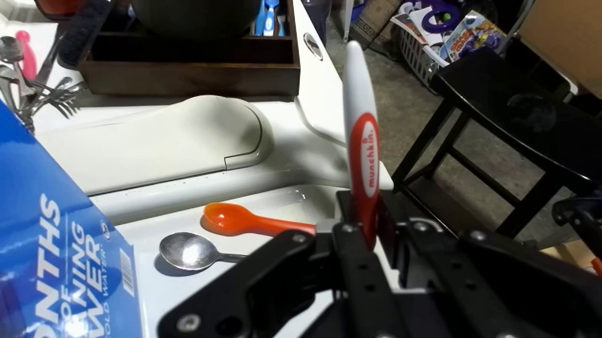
Looking through the camera, the red-and-white munchkin utensil at pixel <366, 149> is about 15 centimetres away.
The camera is separated from point <590, 31> by 132 centimetres.
Point <108, 211> is at a depth of 39 centimetres.
Between point <370, 317> and point <551, 17>, the one lying at greater depth is point <551, 17>.
Along the camera's viewing axis, point <396, 21> is 202 centimetres out.
Of point <449, 23> and point <86, 226>, nearest the camera position is point <86, 226>.
